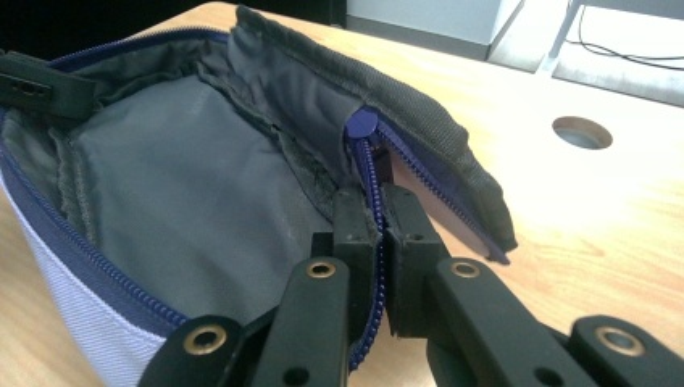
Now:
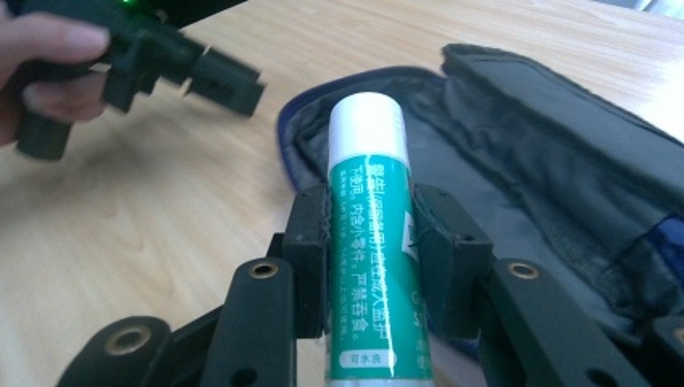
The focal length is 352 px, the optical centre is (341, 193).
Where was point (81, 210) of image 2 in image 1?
out of view
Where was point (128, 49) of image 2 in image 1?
out of view
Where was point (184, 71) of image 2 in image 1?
moved
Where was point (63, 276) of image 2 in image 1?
out of view
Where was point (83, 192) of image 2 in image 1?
out of view
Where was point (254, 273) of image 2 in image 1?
on the gripper
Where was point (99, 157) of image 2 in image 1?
out of view
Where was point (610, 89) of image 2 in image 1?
hidden
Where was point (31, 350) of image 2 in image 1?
out of view
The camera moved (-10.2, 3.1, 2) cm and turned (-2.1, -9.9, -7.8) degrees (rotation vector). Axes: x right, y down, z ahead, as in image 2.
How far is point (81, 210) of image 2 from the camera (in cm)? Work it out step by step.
Match in image 1: out of view, so can't triangulate
Depth by eye ~ 23.3 cm
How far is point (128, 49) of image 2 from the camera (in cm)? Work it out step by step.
Match in image 1: out of view, so can't triangulate
Depth by eye ~ 17.0 cm
